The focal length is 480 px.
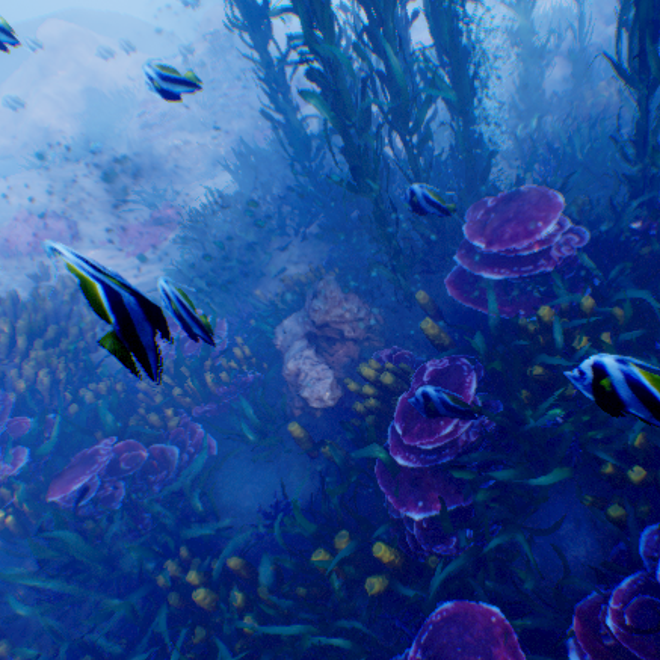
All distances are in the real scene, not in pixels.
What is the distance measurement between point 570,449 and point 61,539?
214 inches

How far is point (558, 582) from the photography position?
11.4 ft

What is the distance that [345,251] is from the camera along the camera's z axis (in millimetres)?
9969

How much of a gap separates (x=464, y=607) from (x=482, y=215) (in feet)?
13.6

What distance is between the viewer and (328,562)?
14.4 ft

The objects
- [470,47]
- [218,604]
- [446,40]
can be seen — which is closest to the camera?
[218,604]

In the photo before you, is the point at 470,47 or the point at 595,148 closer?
the point at 470,47

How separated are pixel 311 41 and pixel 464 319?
3.41m

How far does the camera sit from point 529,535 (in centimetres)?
407

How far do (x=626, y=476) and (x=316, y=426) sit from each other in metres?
4.12

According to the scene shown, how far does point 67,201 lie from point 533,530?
18.7 meters

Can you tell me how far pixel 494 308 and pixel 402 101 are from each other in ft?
8.55

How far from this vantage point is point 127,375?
8.65m

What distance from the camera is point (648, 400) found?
166 cm

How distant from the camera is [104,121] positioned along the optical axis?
75.6 feet

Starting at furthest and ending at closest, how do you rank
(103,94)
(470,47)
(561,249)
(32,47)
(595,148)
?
(103,94), (32,47), (595,148), (470,47), (561,249)

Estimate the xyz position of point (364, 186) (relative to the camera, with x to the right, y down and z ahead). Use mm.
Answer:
(473, -1752, 6214)

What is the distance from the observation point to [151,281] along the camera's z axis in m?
12.7

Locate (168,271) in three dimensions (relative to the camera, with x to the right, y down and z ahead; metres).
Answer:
(-3.71, -1.30, 12.09)

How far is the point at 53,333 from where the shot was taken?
29.3ft

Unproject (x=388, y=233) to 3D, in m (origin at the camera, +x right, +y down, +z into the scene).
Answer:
(0.82, -1.25, 6.54)

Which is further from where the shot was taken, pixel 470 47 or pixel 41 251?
pixel 41 251

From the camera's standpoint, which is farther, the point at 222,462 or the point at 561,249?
the point at 222,462
